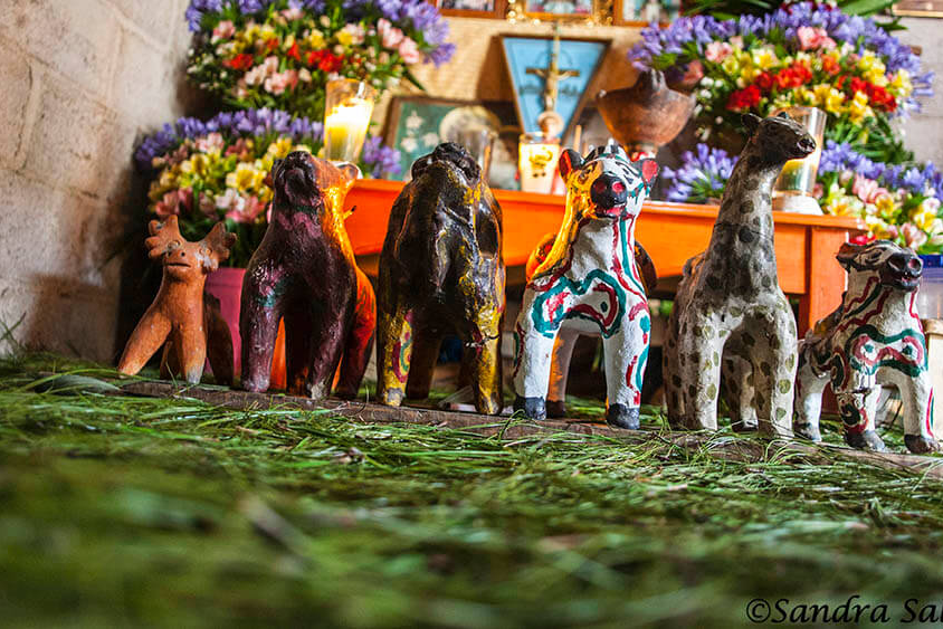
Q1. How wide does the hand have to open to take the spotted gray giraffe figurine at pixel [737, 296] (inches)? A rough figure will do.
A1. 4 in

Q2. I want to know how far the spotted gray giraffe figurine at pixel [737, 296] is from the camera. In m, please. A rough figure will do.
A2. 0.90 m

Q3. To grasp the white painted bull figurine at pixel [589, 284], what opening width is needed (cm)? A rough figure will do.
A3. 9 cm

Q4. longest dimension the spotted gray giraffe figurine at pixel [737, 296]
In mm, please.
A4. 252 mm

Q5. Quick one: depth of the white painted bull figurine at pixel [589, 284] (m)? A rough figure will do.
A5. 0.90 m

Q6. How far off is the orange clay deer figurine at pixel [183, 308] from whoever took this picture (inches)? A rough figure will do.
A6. 41 in

